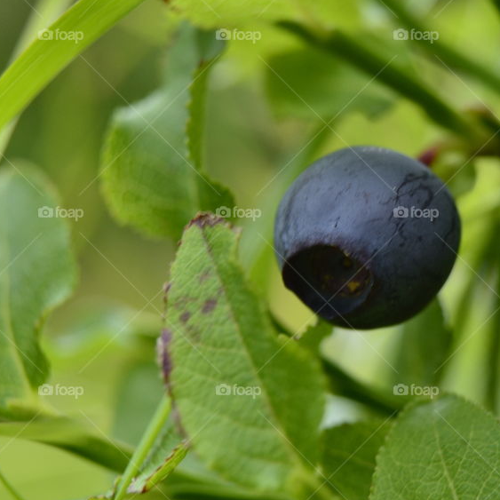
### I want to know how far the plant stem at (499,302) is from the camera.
7.9 cm

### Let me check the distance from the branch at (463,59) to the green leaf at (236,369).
2.9 cm

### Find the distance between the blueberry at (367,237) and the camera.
5.8 cm

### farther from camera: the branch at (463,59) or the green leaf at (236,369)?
the branch

